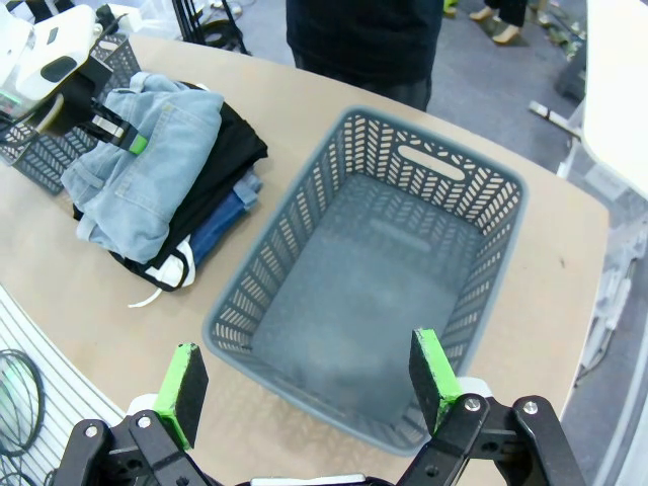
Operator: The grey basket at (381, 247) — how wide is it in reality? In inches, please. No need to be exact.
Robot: I'd say 9 inches.
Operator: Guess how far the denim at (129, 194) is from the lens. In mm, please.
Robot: That's 388 millimeters.
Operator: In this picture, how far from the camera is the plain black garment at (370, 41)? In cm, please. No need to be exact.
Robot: Approximately 62 centimeters.
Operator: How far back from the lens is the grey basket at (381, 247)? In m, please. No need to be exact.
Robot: Depth: 0.46 meters.
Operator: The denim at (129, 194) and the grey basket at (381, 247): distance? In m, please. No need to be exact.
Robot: About 0.32 meters.
